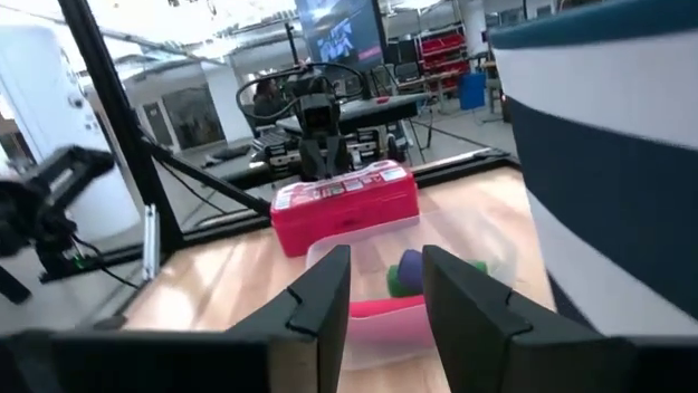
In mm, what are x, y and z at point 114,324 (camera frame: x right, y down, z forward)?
(-334, 182, 511)

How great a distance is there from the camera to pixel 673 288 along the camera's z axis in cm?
12.4

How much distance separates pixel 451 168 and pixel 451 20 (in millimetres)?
4854

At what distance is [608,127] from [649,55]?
0.034 m

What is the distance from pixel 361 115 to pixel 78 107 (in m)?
3.599

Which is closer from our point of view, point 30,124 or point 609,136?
point 609,136

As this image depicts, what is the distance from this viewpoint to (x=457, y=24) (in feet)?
16.077

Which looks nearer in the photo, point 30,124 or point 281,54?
point 30,124

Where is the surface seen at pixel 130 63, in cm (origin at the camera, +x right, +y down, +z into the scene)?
(-273.9, -167.1, 449.7)

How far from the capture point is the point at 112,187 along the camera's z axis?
14.122 feet

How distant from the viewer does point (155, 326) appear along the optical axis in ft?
1.612

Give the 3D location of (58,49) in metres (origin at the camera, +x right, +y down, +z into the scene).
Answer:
(-2.754, -1.394, 3.409)

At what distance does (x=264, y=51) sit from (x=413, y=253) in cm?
496.2

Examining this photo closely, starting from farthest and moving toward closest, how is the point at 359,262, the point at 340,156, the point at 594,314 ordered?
the point at 340,156 > the point at 359,262 > the point at 594,314

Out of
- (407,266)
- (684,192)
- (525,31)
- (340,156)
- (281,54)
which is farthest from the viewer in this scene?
(281,54)

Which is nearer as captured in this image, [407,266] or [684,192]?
[684,192]

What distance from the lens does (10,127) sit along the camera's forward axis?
3527 millimetres

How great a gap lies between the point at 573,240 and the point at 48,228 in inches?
36.70

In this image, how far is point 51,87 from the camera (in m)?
3.400

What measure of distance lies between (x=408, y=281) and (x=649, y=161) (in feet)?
0.910

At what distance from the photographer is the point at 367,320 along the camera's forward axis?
13.28 inches

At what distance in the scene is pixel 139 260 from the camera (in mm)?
764

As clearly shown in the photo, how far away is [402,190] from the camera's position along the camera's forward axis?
0.593 m
